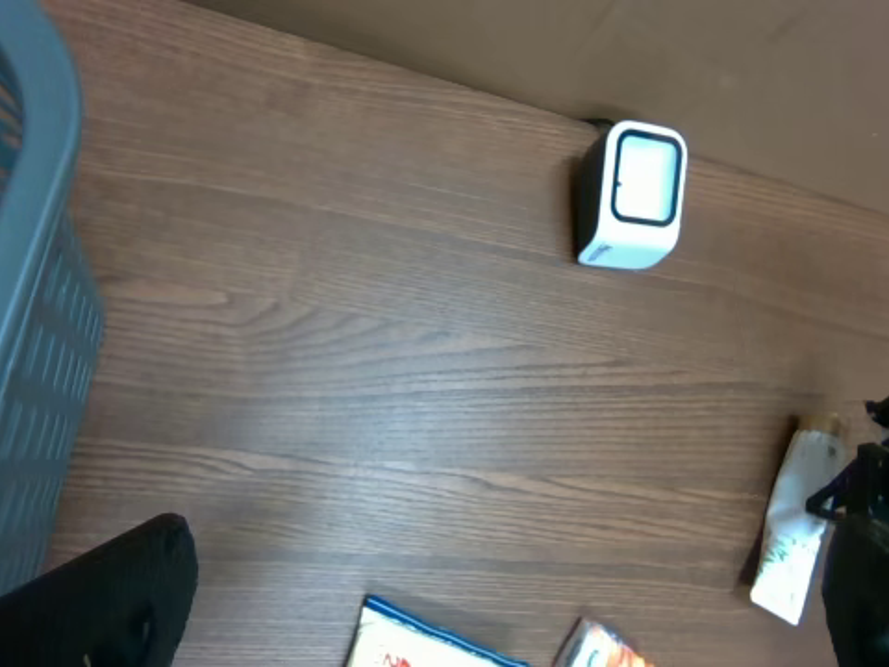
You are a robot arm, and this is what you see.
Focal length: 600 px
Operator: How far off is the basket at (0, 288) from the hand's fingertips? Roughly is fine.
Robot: Around 0.20 meters to the basket at (0, 288).
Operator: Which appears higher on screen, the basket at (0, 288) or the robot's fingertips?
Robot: The basket at (0, 288) is higher in the shot.
